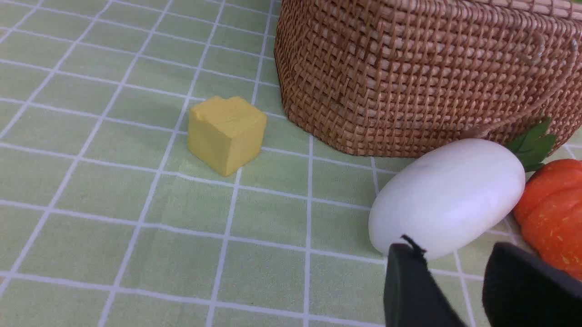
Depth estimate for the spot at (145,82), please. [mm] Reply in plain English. In camera coordinates, the spot at (145,82) has a depth of 315 millimeters.
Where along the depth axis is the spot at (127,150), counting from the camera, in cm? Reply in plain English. The estimated depth of the spot at (127,150) from the camera is 26.5 centimeters.
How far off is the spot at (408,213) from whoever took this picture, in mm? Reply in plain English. The spot at (408,213) appears at a camera distance of 224 millimeters.
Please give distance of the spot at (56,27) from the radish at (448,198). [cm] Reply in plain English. The spot at (56,27) and the radish at (448,198) sit about 32.7 centimeters from each other.
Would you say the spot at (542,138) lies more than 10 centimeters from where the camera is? Yep
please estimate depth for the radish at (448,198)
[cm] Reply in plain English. From the viewpoint of this photo, the radish at (448,198) is 22.6 centimeters away.
